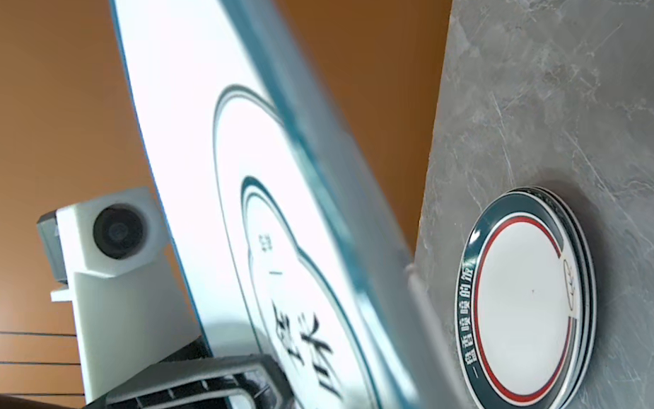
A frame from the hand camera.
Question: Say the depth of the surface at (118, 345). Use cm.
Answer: 22

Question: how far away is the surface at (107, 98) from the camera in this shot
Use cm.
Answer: 66

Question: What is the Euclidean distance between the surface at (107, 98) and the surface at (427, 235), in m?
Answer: 0.45

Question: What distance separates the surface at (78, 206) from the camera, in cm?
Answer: 21

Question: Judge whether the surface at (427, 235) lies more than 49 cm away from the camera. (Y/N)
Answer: Y.

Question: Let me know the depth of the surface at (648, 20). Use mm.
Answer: 300

